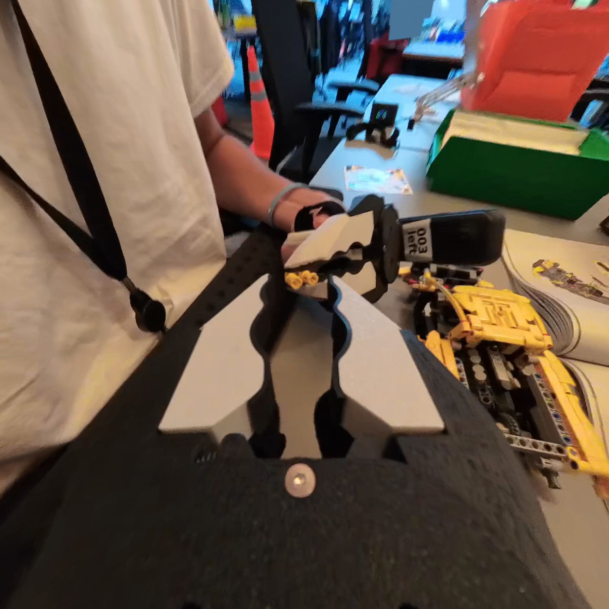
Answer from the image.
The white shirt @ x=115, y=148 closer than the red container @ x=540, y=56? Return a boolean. true
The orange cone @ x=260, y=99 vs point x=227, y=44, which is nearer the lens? I'd say the orange cone @ x=260, y=99.
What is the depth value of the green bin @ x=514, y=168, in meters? About 0.442 meters from the camera.
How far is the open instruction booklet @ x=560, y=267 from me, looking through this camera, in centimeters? That's 37.5 centimeters.
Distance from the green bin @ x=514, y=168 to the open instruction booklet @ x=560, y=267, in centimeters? I get 19.4 centimeters.
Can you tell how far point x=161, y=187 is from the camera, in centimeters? The depth is 25.5 centimeters.
